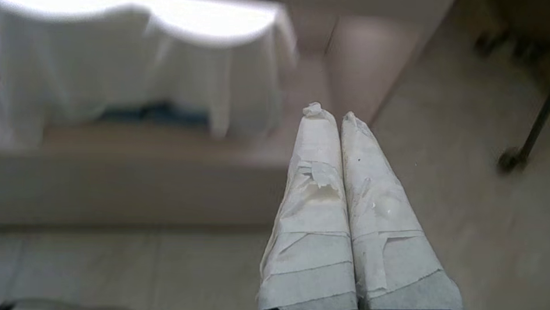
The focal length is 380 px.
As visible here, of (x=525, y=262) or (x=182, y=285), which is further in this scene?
(x=525, y=262)

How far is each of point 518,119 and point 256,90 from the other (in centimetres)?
147.8

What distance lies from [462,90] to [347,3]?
1.41 m

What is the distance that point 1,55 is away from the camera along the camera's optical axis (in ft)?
2.16

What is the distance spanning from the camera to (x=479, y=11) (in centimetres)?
198.1

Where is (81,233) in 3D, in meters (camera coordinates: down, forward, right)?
(0.214, 1.071, -0.521)

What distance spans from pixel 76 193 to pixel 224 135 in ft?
1.20

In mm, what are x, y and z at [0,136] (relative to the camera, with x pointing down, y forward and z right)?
(-36, 749, -511)

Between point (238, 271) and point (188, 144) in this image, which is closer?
point (188, 144)

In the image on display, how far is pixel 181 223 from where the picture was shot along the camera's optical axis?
1.08 metres

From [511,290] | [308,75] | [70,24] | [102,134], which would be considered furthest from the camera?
[511,290]

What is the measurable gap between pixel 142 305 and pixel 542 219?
1.48 meters

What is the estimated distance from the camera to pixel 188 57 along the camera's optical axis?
0.67 metres

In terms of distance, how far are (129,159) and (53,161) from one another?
141mm

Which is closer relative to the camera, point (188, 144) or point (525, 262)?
point (188, 144)

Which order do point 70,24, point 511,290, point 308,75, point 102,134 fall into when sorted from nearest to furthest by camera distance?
1. point 70,24
2. point 102,134
3. point 308,75
4. point 511,290

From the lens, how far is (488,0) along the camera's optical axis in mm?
2070

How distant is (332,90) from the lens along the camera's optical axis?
37.16 inches

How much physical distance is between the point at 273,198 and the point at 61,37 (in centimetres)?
56.9

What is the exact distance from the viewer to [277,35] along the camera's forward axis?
0.72 m

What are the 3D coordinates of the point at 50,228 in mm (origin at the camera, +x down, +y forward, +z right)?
(198, 1066, -600)

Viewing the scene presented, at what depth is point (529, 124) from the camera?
1.66 m

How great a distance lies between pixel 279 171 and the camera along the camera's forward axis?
2.806 feet
